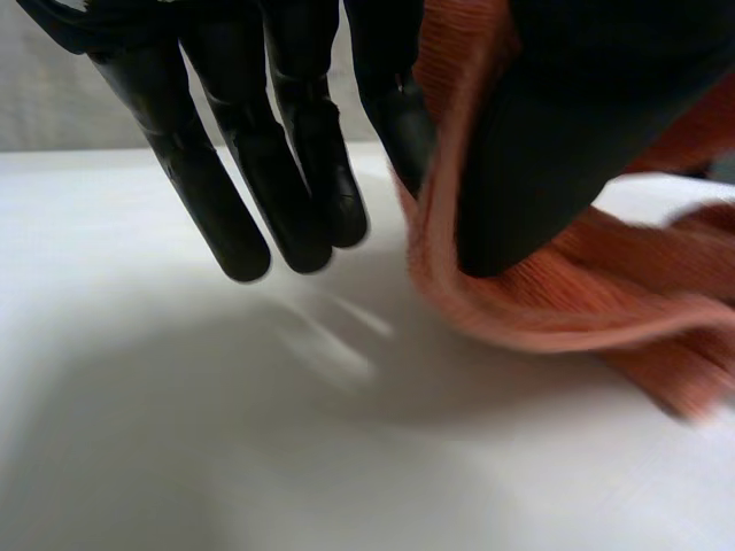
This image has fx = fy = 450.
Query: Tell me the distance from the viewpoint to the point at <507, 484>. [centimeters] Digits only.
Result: 17.3
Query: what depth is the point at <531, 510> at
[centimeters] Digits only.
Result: 16.5
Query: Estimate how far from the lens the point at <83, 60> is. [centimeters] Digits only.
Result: 51.4
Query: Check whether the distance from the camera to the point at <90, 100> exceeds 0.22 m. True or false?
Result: true
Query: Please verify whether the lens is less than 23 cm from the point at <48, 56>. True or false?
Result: false
